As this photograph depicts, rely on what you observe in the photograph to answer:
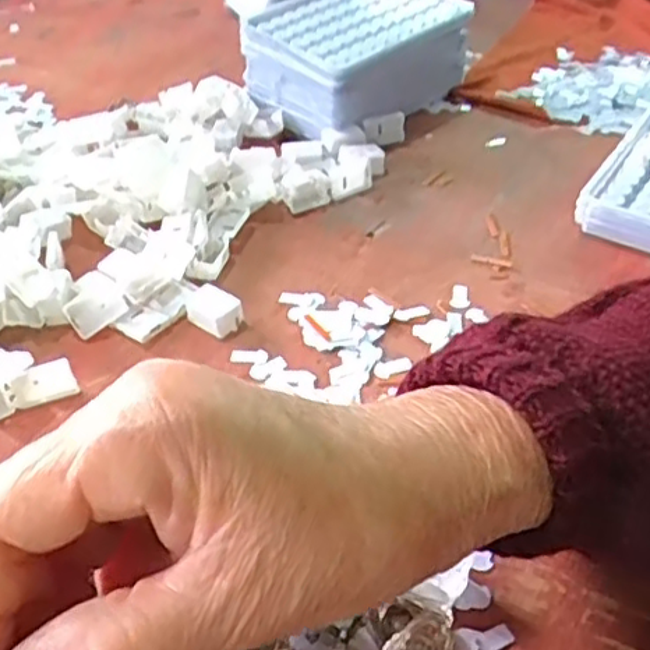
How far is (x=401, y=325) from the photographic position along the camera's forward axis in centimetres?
38.4

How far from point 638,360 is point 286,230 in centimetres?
25.4

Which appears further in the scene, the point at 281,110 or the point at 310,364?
the point at 281,110

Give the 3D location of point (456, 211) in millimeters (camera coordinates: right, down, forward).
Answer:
(78, -67, 467)

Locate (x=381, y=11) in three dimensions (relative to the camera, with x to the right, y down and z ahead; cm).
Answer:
(3.8, -20.9, 52.8)

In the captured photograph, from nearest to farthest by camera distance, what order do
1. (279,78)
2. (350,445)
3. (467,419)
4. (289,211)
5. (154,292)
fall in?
(350,445) < (467,419) < (154,292) < (289,211) < (279,78)

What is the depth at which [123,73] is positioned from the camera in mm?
637

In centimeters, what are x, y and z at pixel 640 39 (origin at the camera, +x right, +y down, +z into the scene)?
(28.1, -25.3, 70.8)

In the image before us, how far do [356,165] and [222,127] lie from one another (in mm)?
103

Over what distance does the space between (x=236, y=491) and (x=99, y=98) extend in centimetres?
50.3

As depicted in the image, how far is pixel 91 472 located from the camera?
0.161 m

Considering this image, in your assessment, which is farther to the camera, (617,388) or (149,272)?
(149,272)

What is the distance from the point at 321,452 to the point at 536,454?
6.4 centimetres

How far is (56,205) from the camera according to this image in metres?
0.444

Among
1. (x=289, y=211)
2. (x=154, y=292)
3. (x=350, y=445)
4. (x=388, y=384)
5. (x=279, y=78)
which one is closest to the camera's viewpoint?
(x=350, y=445)

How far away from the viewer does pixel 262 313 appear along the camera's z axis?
15.63 inches

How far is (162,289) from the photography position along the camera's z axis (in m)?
0.401

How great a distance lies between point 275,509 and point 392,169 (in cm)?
35.7

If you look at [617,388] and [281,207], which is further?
[281,207]

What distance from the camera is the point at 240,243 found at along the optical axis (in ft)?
1.431

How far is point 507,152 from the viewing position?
516mm

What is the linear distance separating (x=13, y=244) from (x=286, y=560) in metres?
0.286

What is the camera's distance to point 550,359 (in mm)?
228
